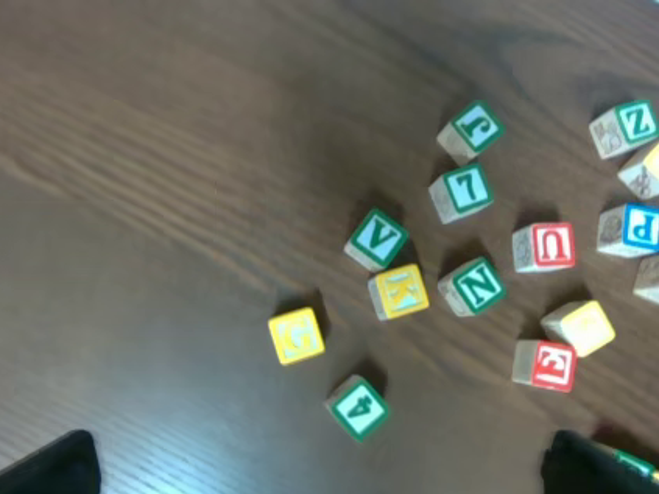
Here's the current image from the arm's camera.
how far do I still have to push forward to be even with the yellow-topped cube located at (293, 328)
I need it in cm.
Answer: 21.0
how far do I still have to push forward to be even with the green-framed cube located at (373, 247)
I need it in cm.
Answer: 24.3
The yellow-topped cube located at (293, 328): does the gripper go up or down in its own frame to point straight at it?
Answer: down
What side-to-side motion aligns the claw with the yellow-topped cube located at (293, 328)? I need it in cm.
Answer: 1.5 to the left
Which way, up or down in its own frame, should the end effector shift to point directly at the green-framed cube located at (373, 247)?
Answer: down
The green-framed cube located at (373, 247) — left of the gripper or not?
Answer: nope
